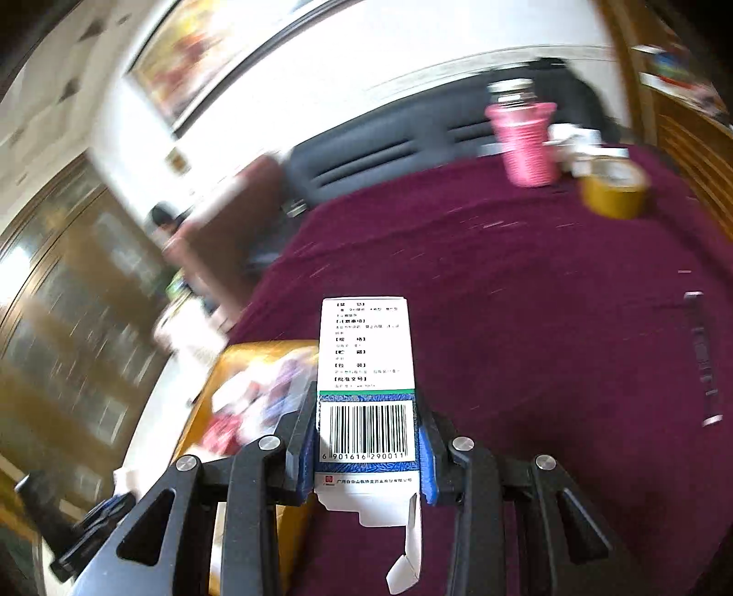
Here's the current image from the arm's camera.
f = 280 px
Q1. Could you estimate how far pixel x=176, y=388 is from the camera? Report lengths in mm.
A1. 2114

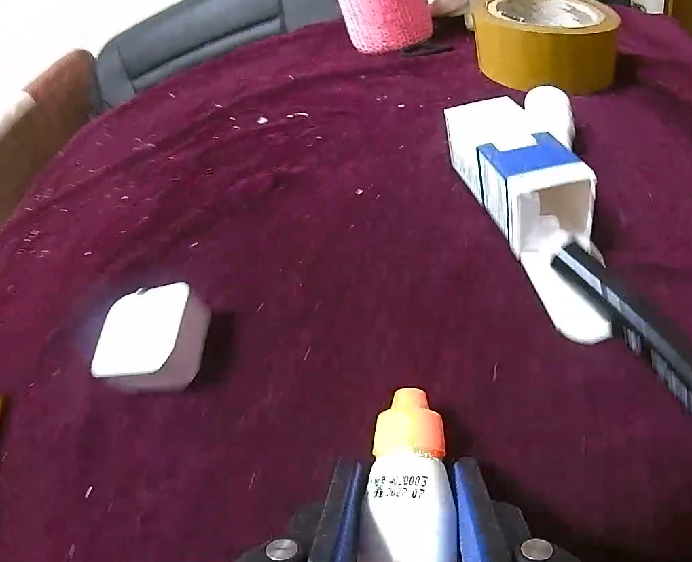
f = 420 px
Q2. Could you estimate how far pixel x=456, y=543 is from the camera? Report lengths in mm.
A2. 89

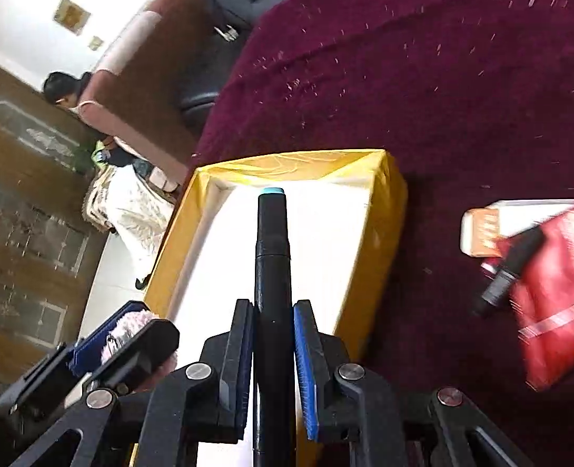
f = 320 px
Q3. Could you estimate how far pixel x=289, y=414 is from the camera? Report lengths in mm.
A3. 99

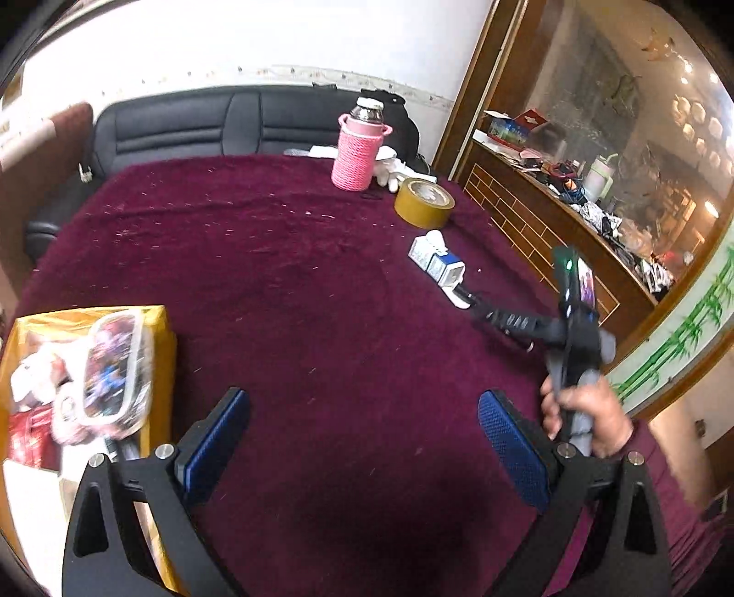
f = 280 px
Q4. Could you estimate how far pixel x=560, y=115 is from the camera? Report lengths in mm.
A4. 881

